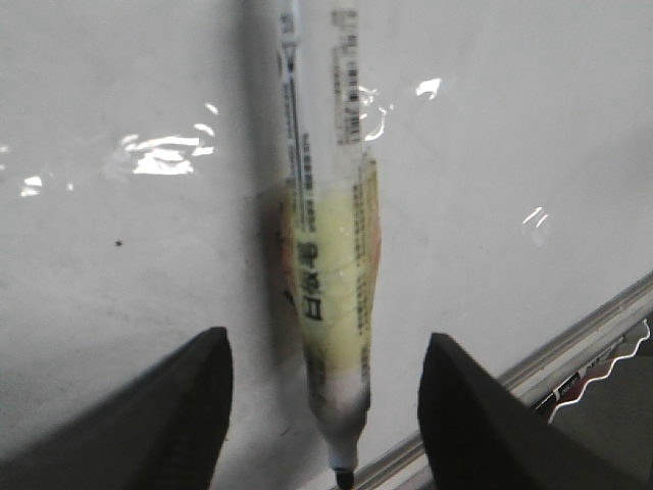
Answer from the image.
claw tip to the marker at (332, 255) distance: 0.03 m.
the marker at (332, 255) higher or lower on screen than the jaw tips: Higher.
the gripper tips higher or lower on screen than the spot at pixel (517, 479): Higher.
